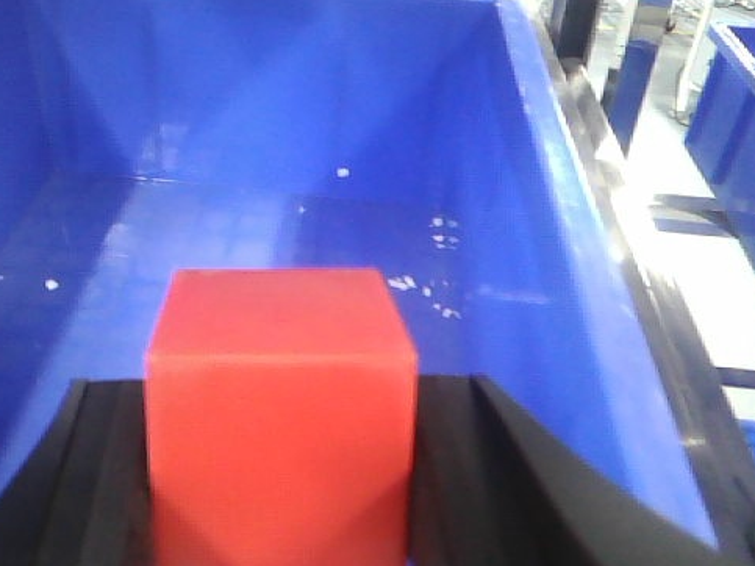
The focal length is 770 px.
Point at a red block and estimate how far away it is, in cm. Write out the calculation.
Location: (282, 426)
Edge pixels: (146, 428), (415, 428)
Size in pixels = 415 - 146 = 269 px
Real size ≈ 3.4 cm
Distance from the camera = focal length × real size / size in pixels = 770 × 3.4 / 269 = 9.7 cm
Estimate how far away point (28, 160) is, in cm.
56.8
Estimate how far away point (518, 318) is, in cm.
36.0
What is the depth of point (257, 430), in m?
0.099
